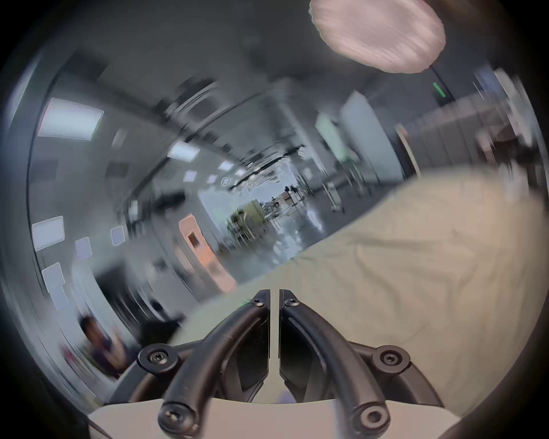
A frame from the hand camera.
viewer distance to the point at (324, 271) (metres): 0.6
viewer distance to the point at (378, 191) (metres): 2.4
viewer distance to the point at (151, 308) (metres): 1.9
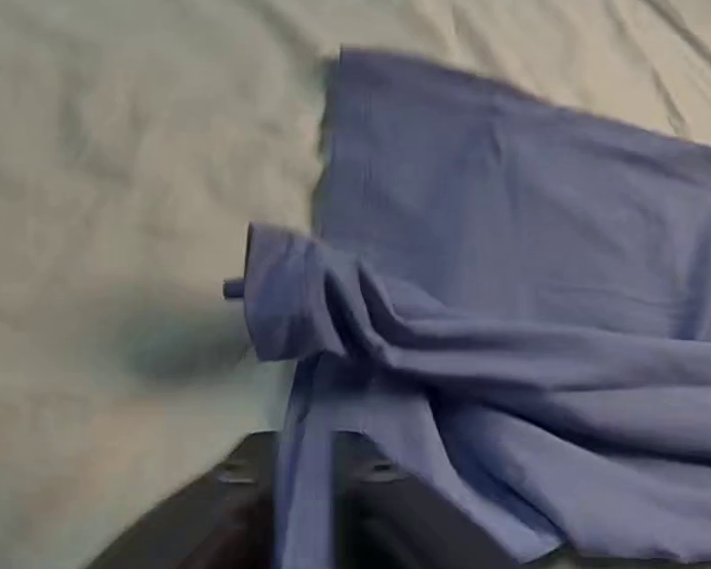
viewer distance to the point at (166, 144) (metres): 0.2
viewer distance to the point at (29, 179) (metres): 0.2
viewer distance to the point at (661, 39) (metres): 0.5
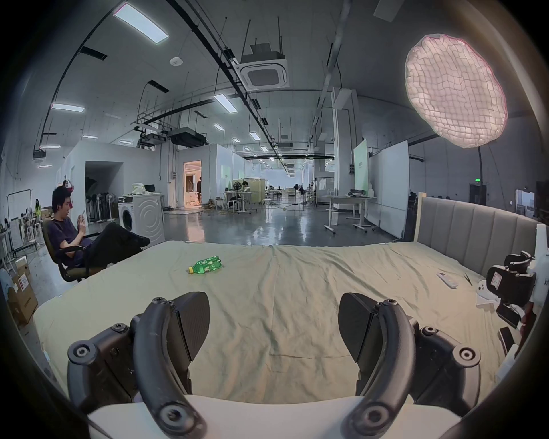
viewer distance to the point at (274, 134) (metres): 7.4
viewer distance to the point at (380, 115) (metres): 5.3
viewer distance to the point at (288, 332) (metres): 0.4
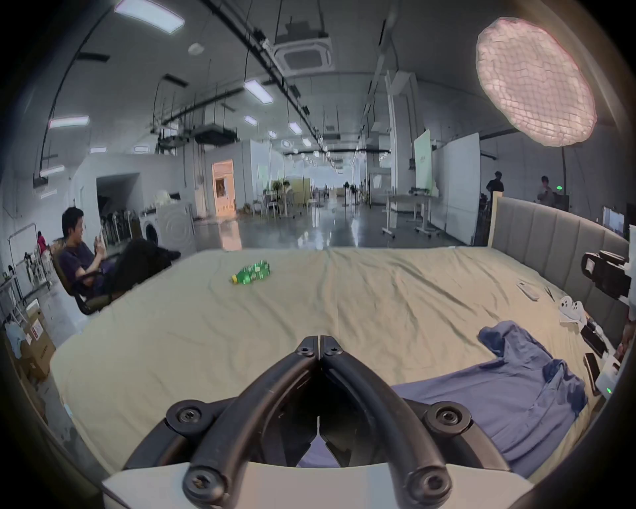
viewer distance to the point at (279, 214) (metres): 5.6
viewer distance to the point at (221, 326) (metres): 0.4
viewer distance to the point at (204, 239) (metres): 3.7
